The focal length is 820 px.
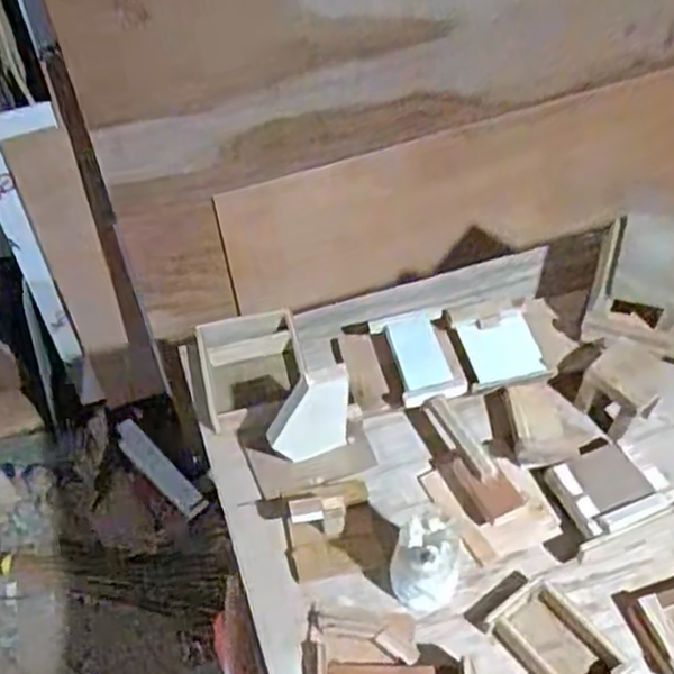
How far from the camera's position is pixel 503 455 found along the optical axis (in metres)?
0.896

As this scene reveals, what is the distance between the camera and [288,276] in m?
1.666

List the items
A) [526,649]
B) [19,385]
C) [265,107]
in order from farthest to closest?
[19,385] > [265,107] > [526,649]

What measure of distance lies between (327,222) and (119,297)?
41.8 centimetres

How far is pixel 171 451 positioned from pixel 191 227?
20.39 inches

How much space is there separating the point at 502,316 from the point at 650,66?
91.6cm

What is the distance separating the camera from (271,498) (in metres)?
0.884

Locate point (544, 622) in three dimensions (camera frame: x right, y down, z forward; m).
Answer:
(0.198, 0.273, 0.766)

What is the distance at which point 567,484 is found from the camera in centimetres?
84.8

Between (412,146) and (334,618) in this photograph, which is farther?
(412,146)

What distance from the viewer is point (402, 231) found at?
1644mm

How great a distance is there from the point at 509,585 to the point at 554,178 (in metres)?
1.102

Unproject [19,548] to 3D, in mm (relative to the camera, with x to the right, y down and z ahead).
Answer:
(-670, 446, 1672)

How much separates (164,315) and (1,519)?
603 mm

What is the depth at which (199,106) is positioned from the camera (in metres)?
1.323

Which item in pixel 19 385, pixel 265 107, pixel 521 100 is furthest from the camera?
pixel 19 385

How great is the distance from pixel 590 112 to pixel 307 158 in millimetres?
591

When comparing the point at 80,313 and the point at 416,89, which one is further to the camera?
the point at 80,313

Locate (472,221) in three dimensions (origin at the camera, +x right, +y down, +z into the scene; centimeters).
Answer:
(27.3, -23.0, 170.2)

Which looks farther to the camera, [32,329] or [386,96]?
[32,329]

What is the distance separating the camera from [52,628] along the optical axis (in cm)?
159.7

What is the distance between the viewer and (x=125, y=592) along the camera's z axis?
64.94 inches

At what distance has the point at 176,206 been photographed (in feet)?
4.669
